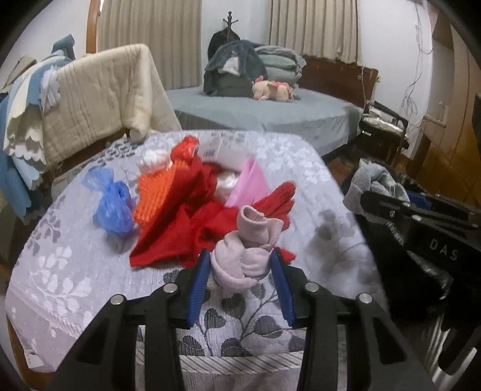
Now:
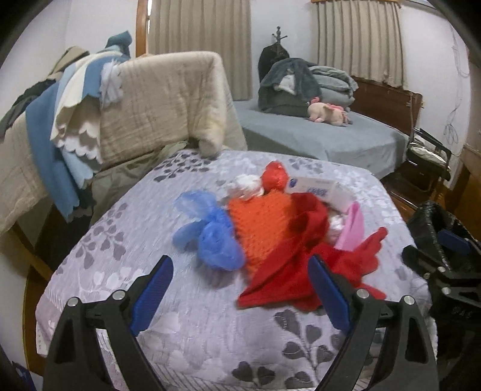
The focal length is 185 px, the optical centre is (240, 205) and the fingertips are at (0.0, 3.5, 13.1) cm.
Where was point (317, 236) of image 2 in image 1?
[196, 194]
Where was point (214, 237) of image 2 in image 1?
[105, 204]
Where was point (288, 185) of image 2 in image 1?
[193, 154]
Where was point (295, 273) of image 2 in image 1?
[174, 231]
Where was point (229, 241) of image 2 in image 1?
[116, 206]
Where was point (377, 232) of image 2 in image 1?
[280, 187]
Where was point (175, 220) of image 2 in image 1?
[96, 201]
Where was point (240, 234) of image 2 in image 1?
[141, 203]
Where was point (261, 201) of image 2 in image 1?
[167, 173]
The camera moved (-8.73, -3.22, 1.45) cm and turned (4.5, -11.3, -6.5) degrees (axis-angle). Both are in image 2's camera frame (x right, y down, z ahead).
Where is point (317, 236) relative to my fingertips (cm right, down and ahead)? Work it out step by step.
In image 1: (196, 194)
Lens distortion: too large to triangulate
Depth ≈ 17.9 cm
Right of the camera ≈ 8.0 cm
Down from the camera ≈ 3.3 cm
Offset = (right, down, depth) − fingertips = (8.0, 3.3, 17.9) − (0.0, 3.5, 13.1) = (8.0, -0.2, 4.8) cm
Between the fingers? no
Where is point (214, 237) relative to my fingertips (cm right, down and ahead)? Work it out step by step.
In image 1: (105, 204)
Lens distortion: too large to triangulate
Depth ≈ 17.2 cm
Right of the camera = (x − centre x) × depth ÷ focal length = (214 − 240) × 17.2 ÷ 185 = -2.4 cm
Down from the camera = (y − centre y) × depth ÷ focal length = (237 − 205) × 17.2 ÷ 185 = 3.0 cm
Offset = (right, down, depth) − fingertips = (-2.4, 3.0, 17.2) − (0.0, 3.5, 13.1) = (-2.4, -0.5, 4.1) cm
Between the fingers? no
